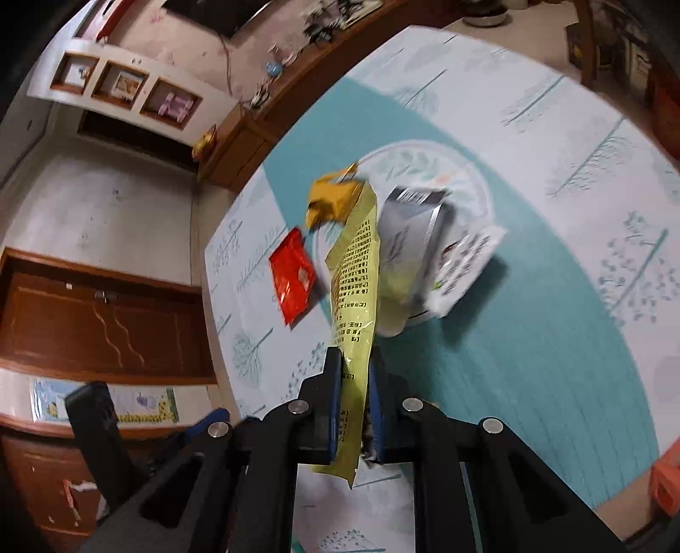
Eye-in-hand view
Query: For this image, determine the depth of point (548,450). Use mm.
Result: 128 millimetres
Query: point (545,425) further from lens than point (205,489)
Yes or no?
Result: yes
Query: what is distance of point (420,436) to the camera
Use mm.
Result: 64 millimetres
